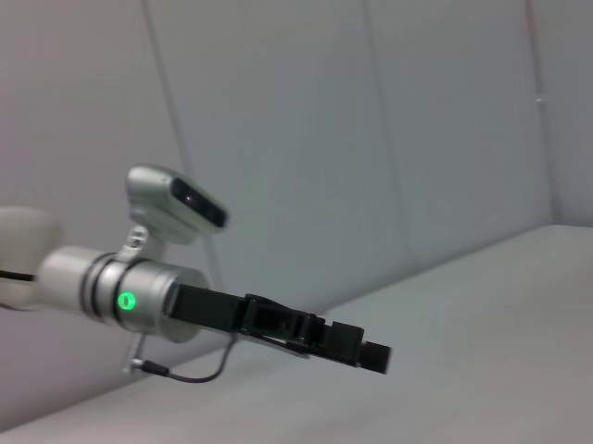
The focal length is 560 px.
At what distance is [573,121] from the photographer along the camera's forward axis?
1102mm

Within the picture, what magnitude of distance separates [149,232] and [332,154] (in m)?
0.532

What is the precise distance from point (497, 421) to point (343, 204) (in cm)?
51.6

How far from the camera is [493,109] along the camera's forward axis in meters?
1.115

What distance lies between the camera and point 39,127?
77.3 cm

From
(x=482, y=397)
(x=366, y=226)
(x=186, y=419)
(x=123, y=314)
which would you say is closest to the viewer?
(x=123, y=314)

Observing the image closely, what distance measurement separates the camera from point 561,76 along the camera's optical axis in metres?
1.094

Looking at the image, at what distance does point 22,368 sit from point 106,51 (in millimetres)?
463

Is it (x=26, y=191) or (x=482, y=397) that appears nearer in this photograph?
(x=482, y=397)

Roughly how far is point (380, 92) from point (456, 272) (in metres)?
0.353

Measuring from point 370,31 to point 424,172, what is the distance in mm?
278

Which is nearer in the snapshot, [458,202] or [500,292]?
[500,292]

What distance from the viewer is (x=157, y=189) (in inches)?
18.66

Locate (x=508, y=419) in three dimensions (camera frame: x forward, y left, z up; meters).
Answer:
(0.552, -0.201, -0.190)

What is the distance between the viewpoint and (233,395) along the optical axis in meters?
0.735

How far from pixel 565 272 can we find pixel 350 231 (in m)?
0.357

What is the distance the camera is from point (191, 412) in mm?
715

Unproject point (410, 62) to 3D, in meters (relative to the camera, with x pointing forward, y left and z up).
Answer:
(1.022, -0.198, 0.294)

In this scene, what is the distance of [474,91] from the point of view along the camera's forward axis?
3.578 feet

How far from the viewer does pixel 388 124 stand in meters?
1.022

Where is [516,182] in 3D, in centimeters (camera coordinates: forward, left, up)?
(116.7, -44.3, 8.6)

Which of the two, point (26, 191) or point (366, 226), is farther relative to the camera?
point (366, 226)

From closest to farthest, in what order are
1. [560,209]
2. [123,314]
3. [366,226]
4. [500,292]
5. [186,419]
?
1. [123,314]
2. [186,419]
3. [500,292]
4. [366,226]
5. [560,209]
